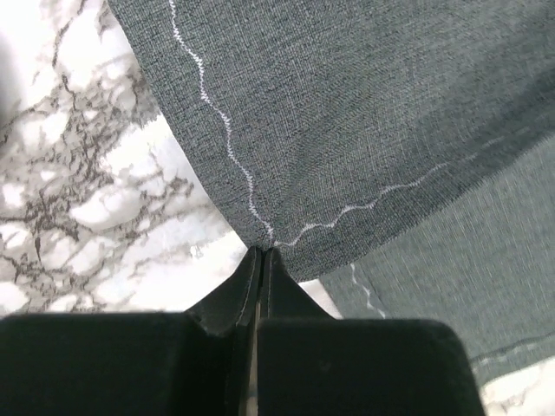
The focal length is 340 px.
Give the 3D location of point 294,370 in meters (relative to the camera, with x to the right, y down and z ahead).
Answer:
(0.001, 0.014, 0.030)

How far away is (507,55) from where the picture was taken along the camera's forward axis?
145 millimetres

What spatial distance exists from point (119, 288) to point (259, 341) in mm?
199

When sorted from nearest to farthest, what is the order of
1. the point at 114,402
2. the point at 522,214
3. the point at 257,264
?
1. the point at 114,402
2. the point at 257,264
3. the point at 522,214

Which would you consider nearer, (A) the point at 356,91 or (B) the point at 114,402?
(B) the point at 114,402

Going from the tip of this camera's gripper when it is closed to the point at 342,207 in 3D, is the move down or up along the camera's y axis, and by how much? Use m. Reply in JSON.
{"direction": "up", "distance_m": 0.021}

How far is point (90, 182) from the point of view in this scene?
0.18 metres

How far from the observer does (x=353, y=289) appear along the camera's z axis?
21.1 centimetres

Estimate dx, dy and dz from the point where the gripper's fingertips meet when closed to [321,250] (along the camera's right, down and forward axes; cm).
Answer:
(2.6, -0.1, 1.2)

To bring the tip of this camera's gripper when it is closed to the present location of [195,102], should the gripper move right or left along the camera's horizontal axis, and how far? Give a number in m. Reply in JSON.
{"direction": "left", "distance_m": 0.027}

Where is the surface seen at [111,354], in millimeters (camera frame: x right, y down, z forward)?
(-15, 13, 31)

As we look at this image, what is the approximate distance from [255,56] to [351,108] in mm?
45

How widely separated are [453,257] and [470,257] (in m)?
0.01

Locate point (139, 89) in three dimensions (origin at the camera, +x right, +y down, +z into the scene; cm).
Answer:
(-6.7, -5.8, 16.1)

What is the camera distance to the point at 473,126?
151 millimetres

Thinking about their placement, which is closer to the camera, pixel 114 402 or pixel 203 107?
pixel 114 402

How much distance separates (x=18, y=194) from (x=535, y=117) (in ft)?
0.85

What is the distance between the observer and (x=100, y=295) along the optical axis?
20.6 cm

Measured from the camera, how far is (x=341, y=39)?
5.25 inches

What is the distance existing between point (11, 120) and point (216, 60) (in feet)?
0.37

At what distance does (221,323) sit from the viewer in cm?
6.9

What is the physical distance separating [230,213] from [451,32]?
12.1cm

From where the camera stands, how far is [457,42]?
14.0cm

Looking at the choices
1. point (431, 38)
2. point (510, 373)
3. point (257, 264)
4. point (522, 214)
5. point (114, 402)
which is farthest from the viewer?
point (510, 373)

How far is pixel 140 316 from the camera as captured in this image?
0.110 feet

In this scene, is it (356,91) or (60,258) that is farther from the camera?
(60,258)

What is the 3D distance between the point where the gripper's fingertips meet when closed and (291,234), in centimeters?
1.6
